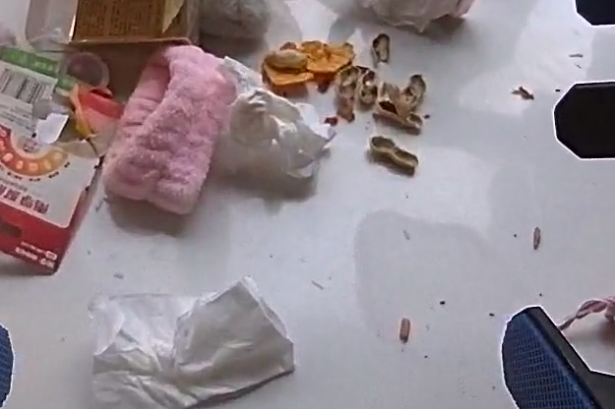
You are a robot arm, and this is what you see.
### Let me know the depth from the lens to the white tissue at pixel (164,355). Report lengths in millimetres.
Somewhere near 257 mm.

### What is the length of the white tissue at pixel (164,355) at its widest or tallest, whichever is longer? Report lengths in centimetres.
8.7 cm end to end.

